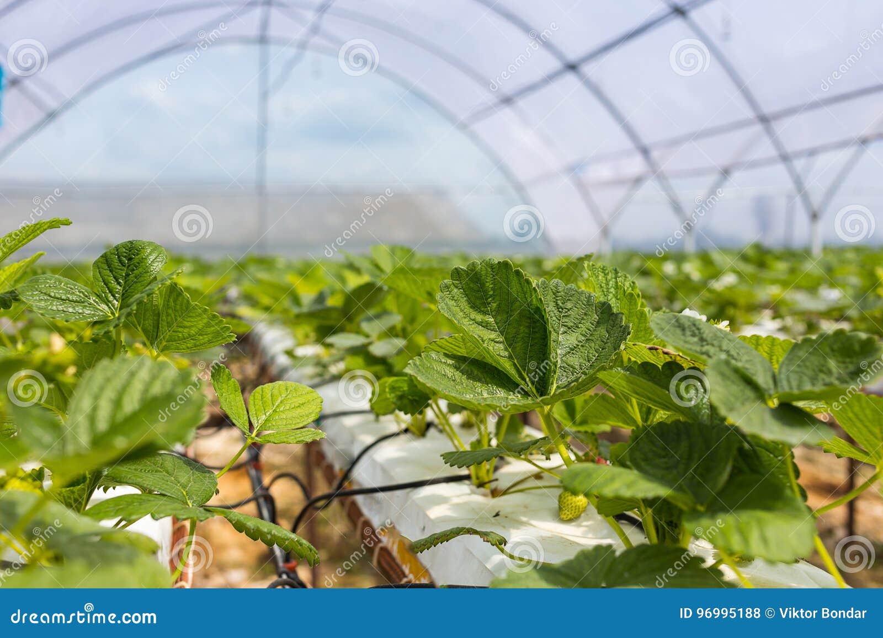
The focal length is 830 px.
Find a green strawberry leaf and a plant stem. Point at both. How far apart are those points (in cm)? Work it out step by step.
Green strawberry leaf: at (622, 571), depth ≈ 46.6 cm
Plant stem: at (185, 551), depth ≈ 48.8 cm
Gap across the image ≈ 25.2 cm
Depth gap = 48.8 − 46.6 = 2.2 cm
Total distance = √(gap across the image² + depth gap²) = √(25.2² + 2.2²) = 25.3 cm
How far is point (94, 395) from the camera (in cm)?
40.9
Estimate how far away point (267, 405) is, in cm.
58.2
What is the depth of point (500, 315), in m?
0.574
